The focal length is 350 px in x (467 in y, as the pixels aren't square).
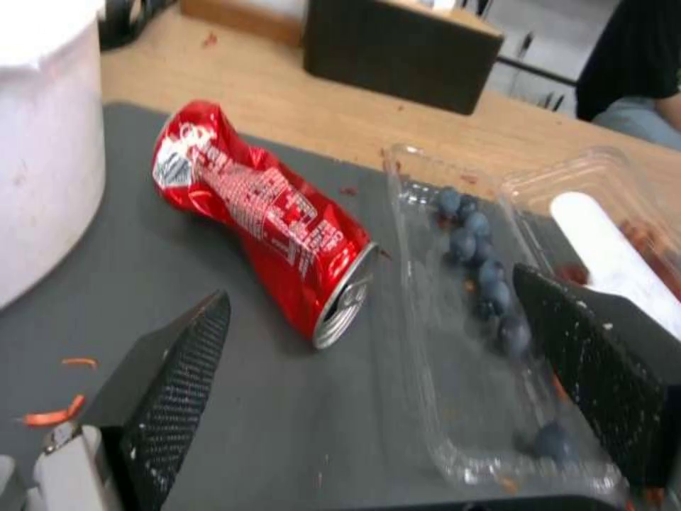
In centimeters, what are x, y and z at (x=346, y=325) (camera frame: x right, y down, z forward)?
(0.4, 3.0, 20.5)

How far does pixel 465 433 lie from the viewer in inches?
7.08

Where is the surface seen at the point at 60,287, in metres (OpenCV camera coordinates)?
(-0.147, 0.011, 0.179)

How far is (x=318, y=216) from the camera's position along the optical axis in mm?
175

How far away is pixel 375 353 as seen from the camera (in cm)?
20.1

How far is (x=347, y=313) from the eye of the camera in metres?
0.204

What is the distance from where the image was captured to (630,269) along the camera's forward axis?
0.765 feet

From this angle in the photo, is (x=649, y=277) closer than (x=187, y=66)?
Yes

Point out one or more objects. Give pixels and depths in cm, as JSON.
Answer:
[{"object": "red can", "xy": [265, 217], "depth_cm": 17.4}]

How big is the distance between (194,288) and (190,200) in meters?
0.038

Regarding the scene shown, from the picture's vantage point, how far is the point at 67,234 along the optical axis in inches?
7.04

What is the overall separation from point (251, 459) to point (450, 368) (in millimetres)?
117

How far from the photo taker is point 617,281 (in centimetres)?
23.0

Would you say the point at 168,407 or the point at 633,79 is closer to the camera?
the point at 168,407

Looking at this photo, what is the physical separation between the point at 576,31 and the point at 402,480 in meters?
2.964

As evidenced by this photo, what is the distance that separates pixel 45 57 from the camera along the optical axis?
129 millimetres

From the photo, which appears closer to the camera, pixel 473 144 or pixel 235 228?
pixel 235 228
